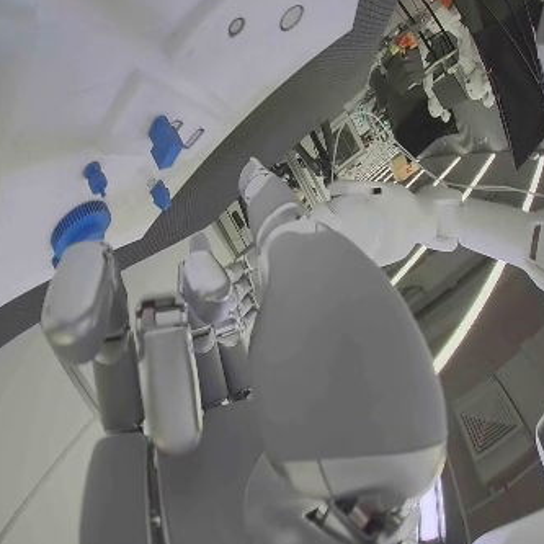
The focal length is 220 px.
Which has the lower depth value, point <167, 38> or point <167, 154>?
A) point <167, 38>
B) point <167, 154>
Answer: A)
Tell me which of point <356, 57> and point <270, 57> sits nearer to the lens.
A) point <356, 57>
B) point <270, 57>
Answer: B)
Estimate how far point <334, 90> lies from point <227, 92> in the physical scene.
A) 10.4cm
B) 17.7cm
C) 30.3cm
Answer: C)
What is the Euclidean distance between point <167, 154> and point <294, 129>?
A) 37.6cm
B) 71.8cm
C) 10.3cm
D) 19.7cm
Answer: A)
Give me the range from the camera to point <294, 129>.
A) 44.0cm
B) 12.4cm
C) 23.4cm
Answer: A)
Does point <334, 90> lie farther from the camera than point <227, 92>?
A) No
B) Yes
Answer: B)
